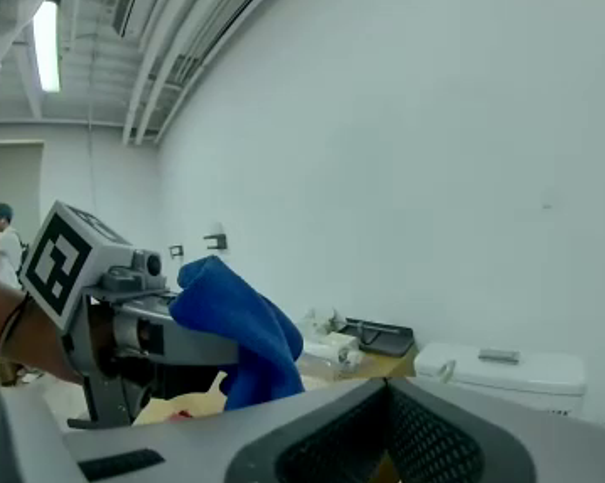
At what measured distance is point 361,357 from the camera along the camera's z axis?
689 millimetres

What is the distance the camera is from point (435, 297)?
669 millimetres

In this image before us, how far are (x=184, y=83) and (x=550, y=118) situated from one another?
308.3 cm

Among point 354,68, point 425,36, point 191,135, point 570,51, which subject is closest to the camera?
point 570,51

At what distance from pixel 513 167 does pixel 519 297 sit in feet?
1.132

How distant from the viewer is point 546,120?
0.409 m

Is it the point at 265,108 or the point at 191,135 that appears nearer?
the point at 265,108

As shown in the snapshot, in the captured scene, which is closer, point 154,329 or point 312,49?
point 154,329

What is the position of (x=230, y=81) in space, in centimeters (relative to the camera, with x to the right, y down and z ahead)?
(-58.5, -116.2, 178.9)

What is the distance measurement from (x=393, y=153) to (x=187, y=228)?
214.6 cm

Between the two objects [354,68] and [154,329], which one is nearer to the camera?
[154,329]

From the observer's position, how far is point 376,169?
830mm

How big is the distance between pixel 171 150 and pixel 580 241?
3.563 m

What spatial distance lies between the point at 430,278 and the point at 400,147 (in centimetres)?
43.5

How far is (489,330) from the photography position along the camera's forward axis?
537 mm

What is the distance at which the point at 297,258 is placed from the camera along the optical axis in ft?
3.873

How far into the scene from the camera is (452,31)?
0.585m

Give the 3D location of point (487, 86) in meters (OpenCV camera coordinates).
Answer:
(0.479, -0.452, 0.522)

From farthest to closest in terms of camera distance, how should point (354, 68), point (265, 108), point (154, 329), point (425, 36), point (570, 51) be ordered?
point (265, 108)
point (354, 68)
point (425, 36)
point (570, 51)
point (154, 329)

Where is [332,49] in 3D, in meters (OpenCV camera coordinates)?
(0.083, -0.843, 0.987)

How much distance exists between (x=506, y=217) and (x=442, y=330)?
1.260 ft

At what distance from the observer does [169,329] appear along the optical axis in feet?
0.489

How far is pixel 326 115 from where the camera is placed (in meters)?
1.017
